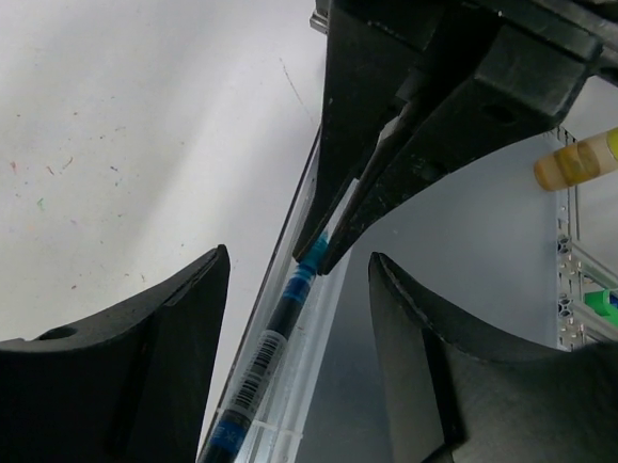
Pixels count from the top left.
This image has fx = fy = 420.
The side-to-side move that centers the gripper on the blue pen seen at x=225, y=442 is 2.0 centimetres to the left.
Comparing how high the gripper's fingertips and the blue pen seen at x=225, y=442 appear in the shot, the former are higher.
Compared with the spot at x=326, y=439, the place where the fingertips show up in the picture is higher.
